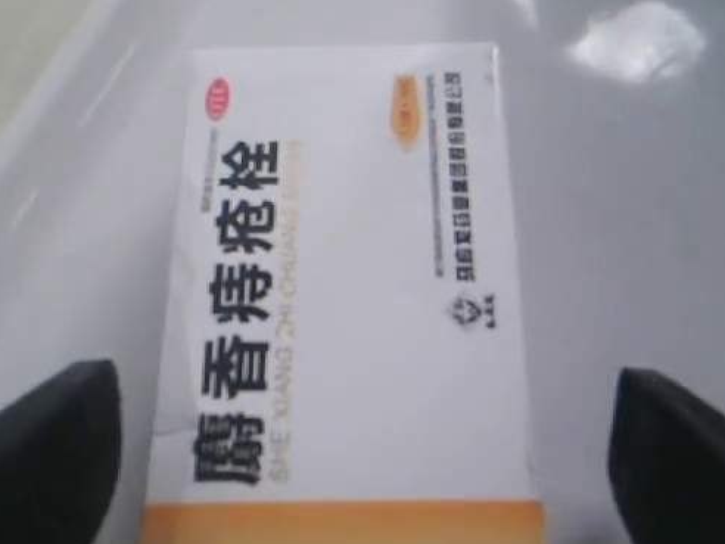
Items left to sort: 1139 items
**Question:** Can you tell how far the point at column 616, row 515 is from the camera? No need to be exact.
**Answer:** approximately 108 mm

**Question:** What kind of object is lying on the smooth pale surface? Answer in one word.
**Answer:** Box

**Question:** The carton at column 342, row 330 is how far from the camera? No need to be exact.
**Answer:** approximately 117 mm

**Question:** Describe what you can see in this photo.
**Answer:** A white medicine box with an orange band and large black Chinese characters lies on a smooth, shiny, pale surface. Two blurry dark gripper fingers show at the left and right edges. A bright reflection is visible near the top right.

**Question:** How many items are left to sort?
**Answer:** There are 1139 items left to sort.

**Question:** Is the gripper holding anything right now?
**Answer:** No, the gripper is open and doesn't appear to be holding anything.

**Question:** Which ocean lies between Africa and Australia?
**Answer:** The Indian Ocean lies between Africa and Australia.

